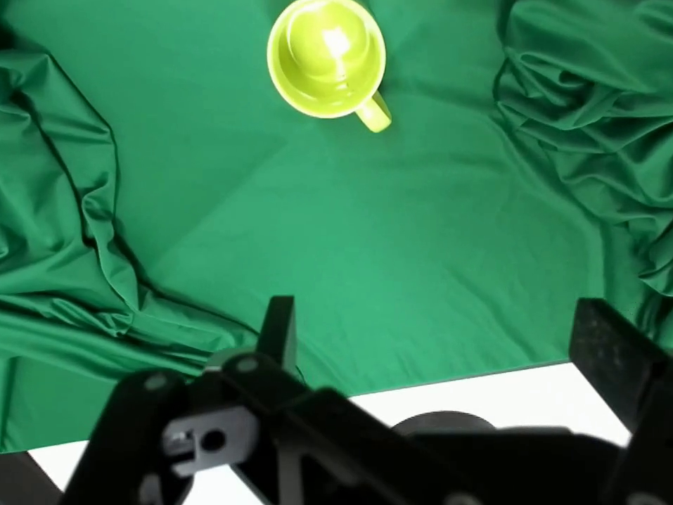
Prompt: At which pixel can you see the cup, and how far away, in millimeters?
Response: x=328, y=58, 463 mm

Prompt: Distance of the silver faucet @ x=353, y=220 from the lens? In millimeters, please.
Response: I'd need a view that shows the silver faucet, and this one doesn't.

